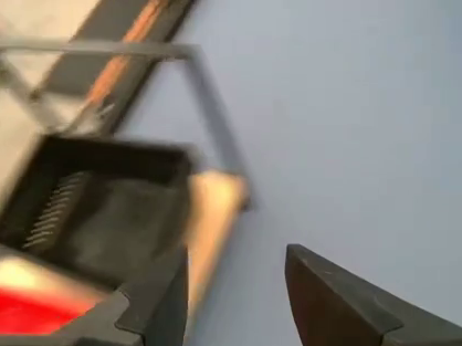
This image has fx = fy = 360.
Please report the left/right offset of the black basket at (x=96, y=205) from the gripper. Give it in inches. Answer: 4.2 inches to the left
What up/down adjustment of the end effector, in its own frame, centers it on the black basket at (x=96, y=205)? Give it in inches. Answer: 2.2 inches down
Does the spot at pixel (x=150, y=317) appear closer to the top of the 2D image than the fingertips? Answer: no
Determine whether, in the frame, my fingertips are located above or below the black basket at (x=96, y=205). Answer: below
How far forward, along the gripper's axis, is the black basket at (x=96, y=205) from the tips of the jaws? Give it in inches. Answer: 8.0 inches
